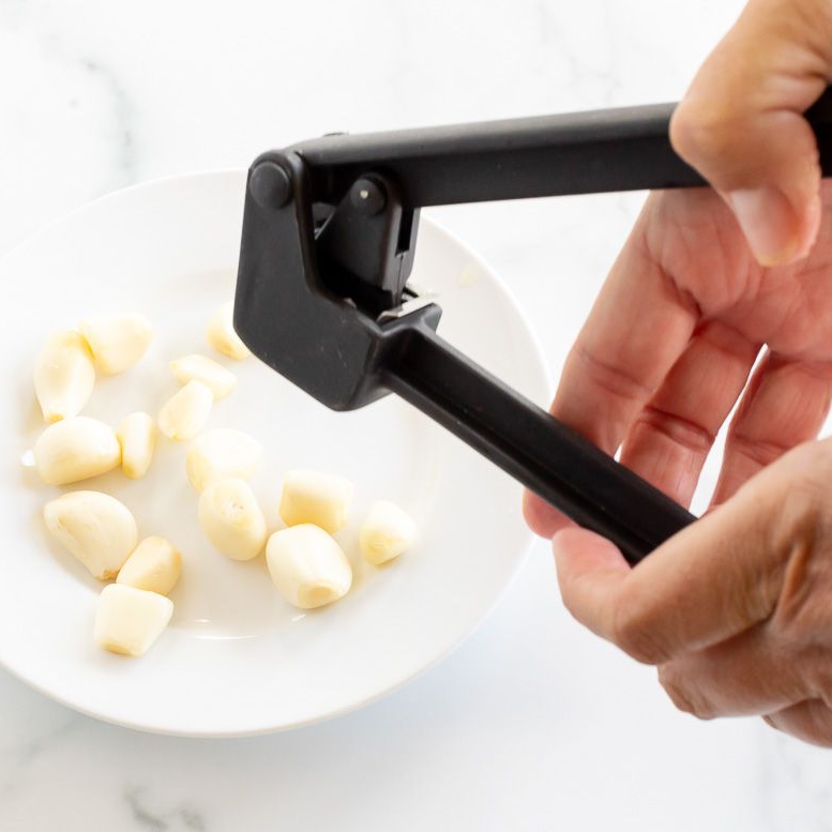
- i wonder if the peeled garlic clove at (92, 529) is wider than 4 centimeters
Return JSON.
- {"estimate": false}
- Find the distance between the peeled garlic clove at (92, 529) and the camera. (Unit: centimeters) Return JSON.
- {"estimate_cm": 48.9}
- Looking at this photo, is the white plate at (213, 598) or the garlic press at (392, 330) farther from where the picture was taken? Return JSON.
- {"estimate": "white plate"}
